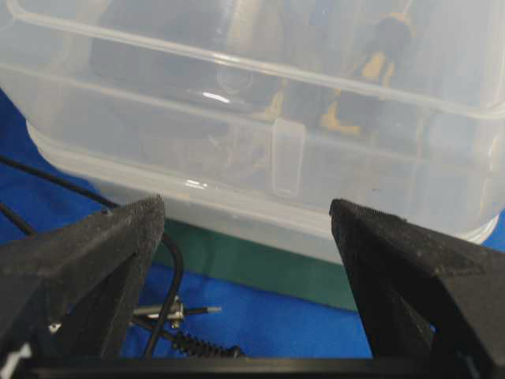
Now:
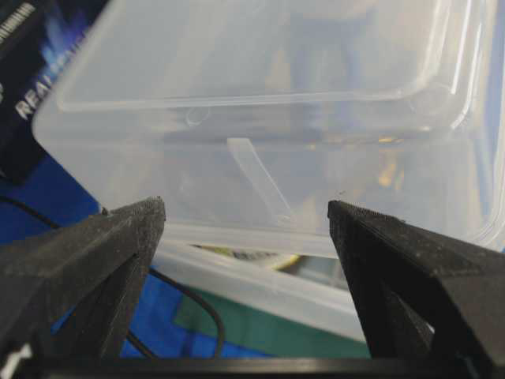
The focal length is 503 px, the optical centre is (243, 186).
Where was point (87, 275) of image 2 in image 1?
on the gripper
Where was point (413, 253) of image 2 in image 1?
on the gripper
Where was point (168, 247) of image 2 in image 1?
[103, 167]
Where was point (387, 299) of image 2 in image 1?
on the gripper
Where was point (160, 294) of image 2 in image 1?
hidden
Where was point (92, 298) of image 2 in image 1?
on the gripper
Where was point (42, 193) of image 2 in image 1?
out of view
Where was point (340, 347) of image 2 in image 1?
[317, 272]
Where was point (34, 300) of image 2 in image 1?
on the gripper
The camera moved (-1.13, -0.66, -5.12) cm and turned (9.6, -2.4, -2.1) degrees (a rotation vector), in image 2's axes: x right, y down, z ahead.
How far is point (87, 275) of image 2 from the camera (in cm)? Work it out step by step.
In image 1: it moves with the camera, so can't triangulate
Depth by eye ≈ 10.6 cm
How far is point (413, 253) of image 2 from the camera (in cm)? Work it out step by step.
In image 1: it moves with the camera, so can't triangulate
Depth by eye ≈ 10.4 cm
